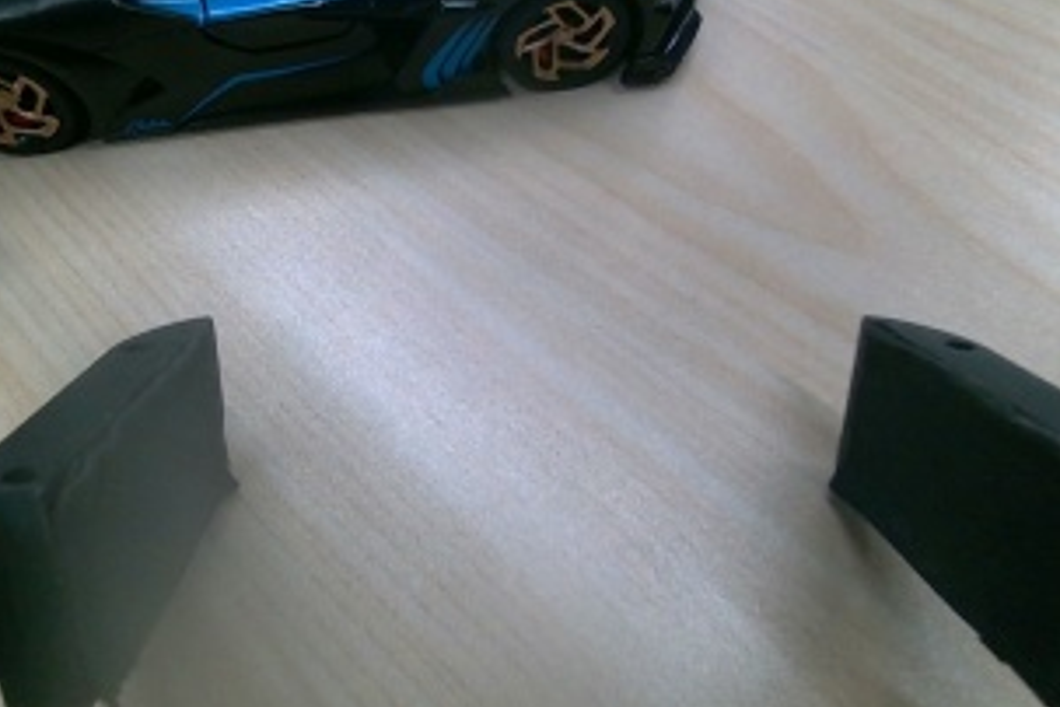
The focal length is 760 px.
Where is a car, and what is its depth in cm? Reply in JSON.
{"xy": [61, 19], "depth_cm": 10.8}
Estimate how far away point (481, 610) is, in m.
0.093
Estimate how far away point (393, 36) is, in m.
0.119
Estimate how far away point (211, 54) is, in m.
0.117
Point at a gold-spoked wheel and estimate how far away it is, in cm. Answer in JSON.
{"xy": [564, 33], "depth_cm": 12.4}
